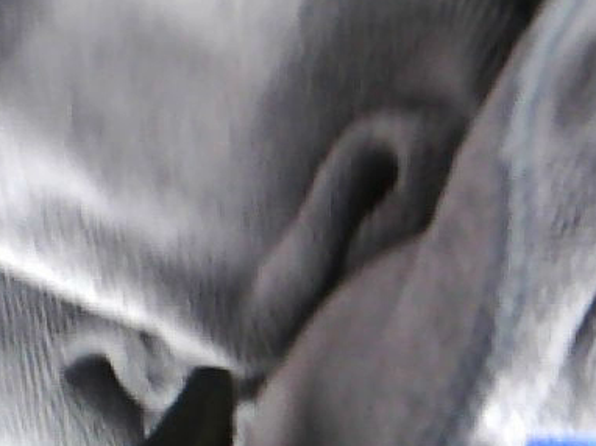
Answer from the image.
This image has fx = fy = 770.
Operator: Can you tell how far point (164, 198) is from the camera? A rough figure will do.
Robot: In this image, the depth of point (164, 198) is roughly 14cm.
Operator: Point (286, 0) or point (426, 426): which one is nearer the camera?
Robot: Of point (286, 0) and point (426, 426), the one in front from the camera's view is point (426, 426).
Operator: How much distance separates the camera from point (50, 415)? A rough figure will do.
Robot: Measured from the camera, point (50, 415) is 16cm away.
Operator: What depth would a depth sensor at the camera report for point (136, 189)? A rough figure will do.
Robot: Relative to the camera, point (136, 189) sits at a depth of 14cm.
